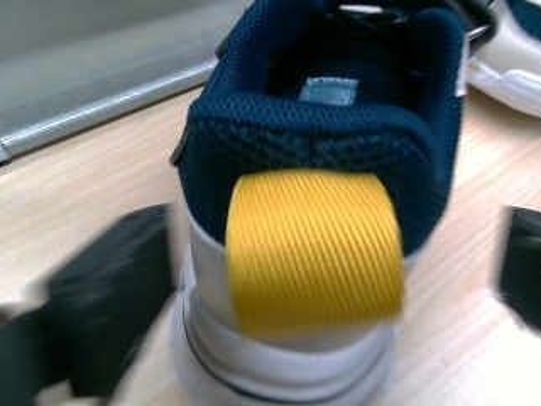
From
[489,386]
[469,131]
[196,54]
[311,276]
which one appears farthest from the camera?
[196,54]

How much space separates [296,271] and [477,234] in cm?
14.0

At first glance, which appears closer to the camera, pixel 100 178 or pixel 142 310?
pixel 142 310

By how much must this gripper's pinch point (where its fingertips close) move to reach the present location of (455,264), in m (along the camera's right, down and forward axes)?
(0.065, 0.021, 0.048)

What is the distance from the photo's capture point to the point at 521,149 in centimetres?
19.9

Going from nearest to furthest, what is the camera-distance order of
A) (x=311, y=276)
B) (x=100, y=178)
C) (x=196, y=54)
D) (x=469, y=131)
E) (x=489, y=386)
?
(x=311, y=276)
(x=489, y=386)
(x=100, y=178)
(x=469, y=131)
(x=196, y=54)

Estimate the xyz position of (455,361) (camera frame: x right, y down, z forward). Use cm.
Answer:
(7.3, 6.2, 13.7)

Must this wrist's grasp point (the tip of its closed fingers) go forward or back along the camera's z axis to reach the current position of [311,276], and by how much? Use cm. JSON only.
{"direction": "back", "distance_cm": 4.7}

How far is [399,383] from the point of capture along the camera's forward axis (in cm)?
13.3

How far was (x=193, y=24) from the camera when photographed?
24.5cm

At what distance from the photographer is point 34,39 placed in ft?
0.748

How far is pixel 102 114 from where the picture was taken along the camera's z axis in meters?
0.195

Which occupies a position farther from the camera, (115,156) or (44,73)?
(44,73)

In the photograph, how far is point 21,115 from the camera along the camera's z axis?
0.629 ft

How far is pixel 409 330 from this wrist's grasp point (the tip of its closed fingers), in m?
0.065

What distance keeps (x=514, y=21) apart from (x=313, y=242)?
0.201 m

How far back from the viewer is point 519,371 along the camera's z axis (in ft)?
0.443

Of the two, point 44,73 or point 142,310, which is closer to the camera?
point 142,310

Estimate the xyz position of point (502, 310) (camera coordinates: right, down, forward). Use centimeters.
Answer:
(10.0, 4.6, 14.8)

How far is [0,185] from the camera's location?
17.9cm

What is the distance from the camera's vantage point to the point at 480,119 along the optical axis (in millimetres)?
212

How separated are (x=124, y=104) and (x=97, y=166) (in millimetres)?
37

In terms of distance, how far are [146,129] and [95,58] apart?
6.1cm

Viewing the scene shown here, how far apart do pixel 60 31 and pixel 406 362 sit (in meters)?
0.263

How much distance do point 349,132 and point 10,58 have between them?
0.228 metres

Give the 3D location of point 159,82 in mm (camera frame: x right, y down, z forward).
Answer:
(-60, -67, 208)

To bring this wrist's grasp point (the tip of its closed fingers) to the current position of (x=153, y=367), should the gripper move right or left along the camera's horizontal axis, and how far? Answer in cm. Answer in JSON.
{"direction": "left", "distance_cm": 6.2}
